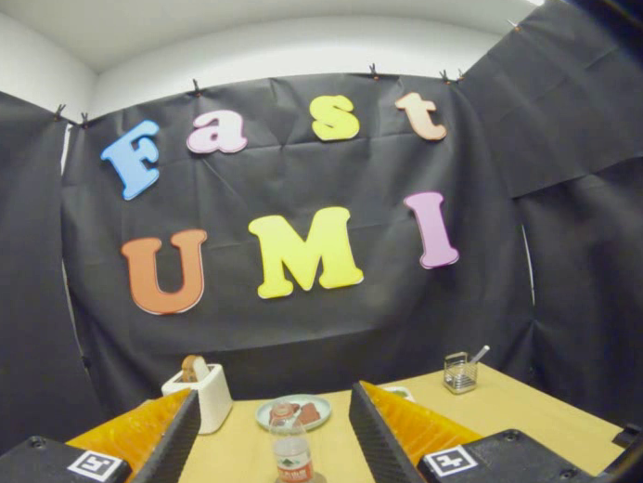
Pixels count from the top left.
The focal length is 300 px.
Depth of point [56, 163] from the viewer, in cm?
Roughly 88.4 cm
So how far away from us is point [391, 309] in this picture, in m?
Roughly 0.981 m
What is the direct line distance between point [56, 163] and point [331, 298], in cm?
Roughly 129.5 cm
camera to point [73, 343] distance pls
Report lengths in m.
Roughly 0.757 m
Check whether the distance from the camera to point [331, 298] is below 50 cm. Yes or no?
No
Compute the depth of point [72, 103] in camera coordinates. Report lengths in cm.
Roughly 135.7 cm
